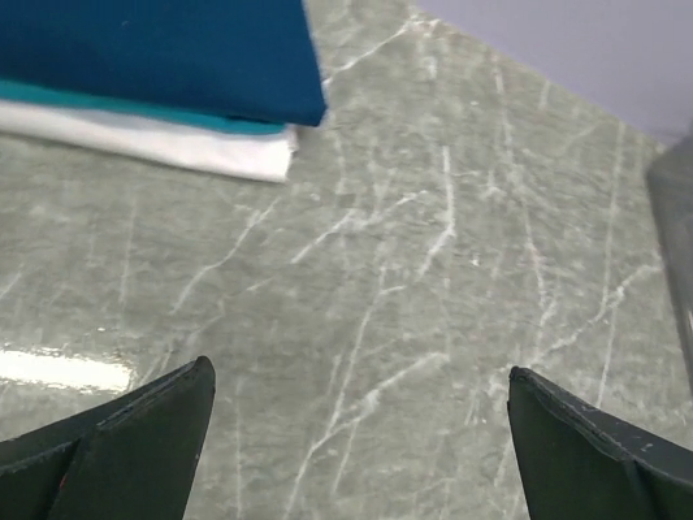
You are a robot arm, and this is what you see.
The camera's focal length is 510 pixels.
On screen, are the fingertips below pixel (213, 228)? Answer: yes
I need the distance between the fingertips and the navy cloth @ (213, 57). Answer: about 314 mm
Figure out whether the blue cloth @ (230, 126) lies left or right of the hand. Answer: left
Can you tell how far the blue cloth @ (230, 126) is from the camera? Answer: about 387 mm
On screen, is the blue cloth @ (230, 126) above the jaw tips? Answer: yes
